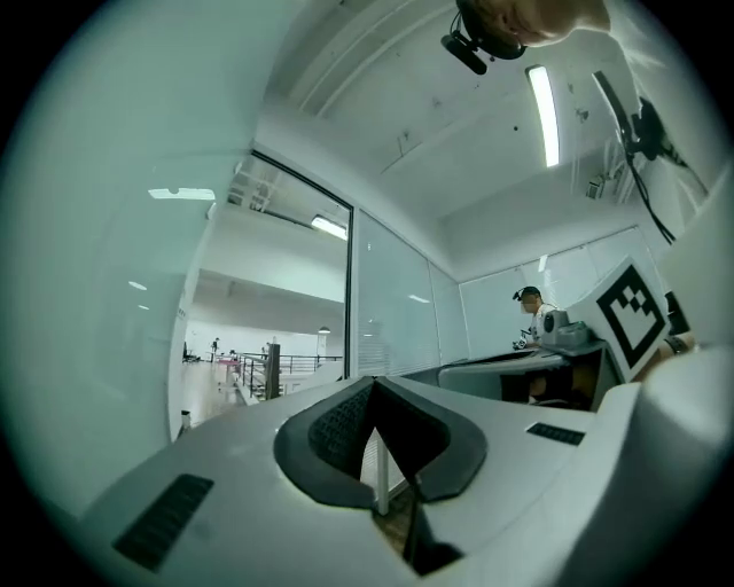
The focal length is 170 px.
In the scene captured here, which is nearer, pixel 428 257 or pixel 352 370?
pixel 352 370

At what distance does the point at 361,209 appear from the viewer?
1454 mm

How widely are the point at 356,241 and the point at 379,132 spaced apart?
1715 millimetres

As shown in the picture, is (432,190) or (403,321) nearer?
(403,321)

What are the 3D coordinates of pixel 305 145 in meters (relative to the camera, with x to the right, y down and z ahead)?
(-0.533, -1.235, 1.140)

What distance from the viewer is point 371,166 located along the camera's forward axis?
1.821 m

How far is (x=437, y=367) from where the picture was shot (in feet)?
5.682

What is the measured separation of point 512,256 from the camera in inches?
96.67

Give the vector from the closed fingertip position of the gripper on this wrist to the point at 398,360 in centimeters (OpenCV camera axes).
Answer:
(22.6, 49.6, 122.0)

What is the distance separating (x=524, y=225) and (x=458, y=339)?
2349mm

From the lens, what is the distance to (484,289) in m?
2.744

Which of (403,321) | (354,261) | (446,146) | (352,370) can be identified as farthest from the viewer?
(446,146)

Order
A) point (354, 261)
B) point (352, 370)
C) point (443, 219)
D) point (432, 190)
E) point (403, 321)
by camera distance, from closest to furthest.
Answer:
point (352, 370) < point (354, 261) < point (403, 321) < point (432, 190) < point (443, 219)

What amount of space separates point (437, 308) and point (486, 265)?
156.7 centimetres

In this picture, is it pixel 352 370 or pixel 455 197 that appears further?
pixel 455 197

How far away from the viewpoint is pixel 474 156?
2.000 metres

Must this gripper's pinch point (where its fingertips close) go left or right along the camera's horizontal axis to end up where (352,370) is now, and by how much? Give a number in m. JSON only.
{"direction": "left", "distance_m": 0.107}

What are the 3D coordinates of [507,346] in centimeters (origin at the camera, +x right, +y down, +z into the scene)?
(223.3, 88.2, 230.6)

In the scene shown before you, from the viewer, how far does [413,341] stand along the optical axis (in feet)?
5.060

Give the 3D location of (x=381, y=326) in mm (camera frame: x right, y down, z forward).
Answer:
(89, 254, 1282)

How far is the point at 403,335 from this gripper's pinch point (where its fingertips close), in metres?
1.404

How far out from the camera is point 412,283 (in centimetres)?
178.4

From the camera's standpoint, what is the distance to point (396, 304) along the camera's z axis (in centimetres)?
148.3

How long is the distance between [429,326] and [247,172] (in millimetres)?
3057

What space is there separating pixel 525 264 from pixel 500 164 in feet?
5.618

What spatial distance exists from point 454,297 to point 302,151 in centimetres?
280.3

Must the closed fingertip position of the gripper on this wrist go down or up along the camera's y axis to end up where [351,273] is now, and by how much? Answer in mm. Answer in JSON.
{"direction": "up", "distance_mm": 185}
